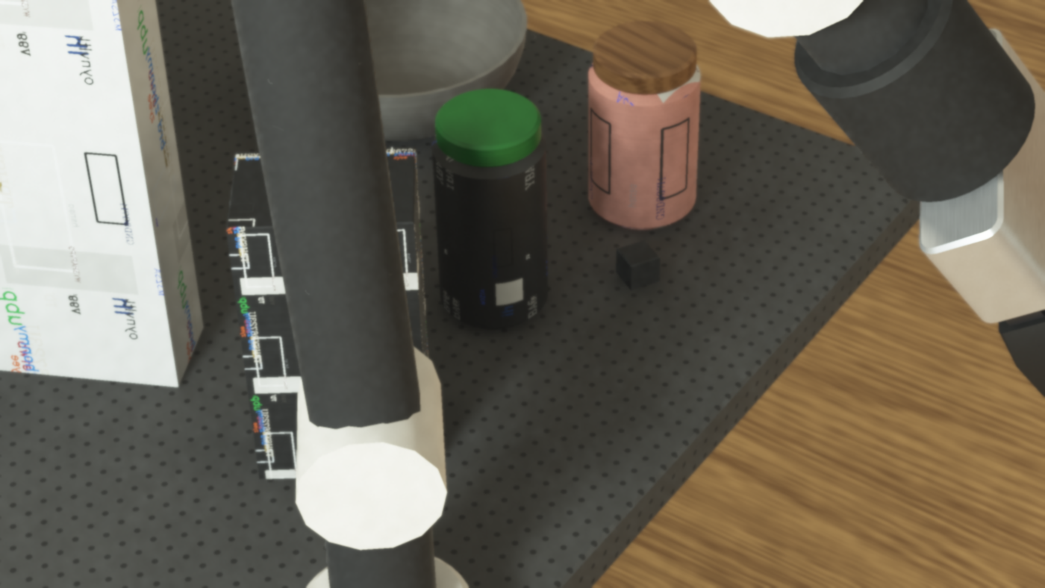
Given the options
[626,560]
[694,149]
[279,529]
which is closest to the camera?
[279,529]

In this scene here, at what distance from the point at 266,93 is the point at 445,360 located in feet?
1.44

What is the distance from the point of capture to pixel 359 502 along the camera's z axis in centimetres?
98.5

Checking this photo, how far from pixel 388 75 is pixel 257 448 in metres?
0.40

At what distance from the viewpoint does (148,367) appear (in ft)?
4.13

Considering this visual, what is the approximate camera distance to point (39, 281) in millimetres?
1230

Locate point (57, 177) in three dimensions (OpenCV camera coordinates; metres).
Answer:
(-0.252, -0.063, 1.179)

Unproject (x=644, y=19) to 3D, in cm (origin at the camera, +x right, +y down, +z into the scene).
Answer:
(18.4, -41.3, 327.3)

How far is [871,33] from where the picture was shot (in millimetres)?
824

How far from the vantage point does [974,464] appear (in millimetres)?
2522

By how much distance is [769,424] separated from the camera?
8.467ft

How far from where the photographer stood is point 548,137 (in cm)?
145.3

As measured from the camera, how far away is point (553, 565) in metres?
1.15

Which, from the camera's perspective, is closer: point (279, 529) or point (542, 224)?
point (279, 529)

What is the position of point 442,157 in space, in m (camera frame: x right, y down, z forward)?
(-0.046, -0.078, 1.236)

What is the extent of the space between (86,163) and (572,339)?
0.31 metres

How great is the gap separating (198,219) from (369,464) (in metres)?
0.46

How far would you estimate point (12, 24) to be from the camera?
1.12 metres

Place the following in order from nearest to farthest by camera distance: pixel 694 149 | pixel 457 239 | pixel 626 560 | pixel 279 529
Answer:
pixel 279 529, pixel 457 239, pixel 694 149, pixel 626 560

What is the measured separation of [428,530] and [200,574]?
172 millimetres

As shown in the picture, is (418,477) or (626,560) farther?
(626,560)

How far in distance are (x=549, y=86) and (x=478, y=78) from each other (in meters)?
0.12

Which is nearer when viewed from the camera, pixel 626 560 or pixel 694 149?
pixel 694 149
